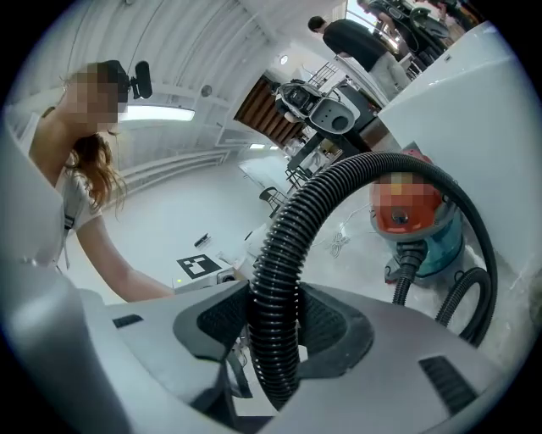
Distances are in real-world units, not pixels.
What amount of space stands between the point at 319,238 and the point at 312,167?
2110mm

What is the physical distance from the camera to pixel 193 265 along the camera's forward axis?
159mm

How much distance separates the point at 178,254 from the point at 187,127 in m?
2.359

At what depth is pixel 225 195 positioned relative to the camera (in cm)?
295.4

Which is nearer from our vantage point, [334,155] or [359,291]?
[359,291]

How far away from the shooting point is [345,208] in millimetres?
1289

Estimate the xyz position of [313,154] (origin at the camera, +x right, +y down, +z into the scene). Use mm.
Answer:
(920, -1470, 2685)

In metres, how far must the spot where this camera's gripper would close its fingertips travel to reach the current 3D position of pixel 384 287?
0.684

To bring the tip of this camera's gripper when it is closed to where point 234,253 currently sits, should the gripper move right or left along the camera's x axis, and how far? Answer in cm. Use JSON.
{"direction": "left", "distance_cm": 70.0}

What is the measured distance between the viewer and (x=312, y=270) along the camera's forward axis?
40.04 inches

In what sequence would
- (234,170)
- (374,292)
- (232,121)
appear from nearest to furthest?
(374,292) < (232,121) < (234,170)

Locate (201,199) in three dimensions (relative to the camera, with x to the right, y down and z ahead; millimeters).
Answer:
(-1499, -401, 2439)

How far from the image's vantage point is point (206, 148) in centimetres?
276.4

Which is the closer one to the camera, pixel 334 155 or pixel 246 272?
pixel 246 272

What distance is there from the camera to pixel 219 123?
96.44 inches

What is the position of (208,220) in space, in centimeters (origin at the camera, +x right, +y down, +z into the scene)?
(-122.9, 3.5, 228.4)

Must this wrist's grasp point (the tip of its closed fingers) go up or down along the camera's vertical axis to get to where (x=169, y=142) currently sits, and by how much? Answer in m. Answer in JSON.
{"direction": "up", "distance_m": 1.507}

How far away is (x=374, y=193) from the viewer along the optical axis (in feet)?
1.149

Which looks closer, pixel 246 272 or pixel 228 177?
pixel 246 272

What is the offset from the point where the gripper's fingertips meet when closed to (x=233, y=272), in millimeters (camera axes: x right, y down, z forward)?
(-50, 23, 64)

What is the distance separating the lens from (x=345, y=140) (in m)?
1.338

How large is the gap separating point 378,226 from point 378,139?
2.519 meters

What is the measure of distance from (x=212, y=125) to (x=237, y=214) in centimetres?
212.5

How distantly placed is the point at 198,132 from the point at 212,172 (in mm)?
1083

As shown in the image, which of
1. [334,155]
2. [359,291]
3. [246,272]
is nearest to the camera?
[359,291]

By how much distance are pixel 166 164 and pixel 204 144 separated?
3.813 ft

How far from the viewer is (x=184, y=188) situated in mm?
2312
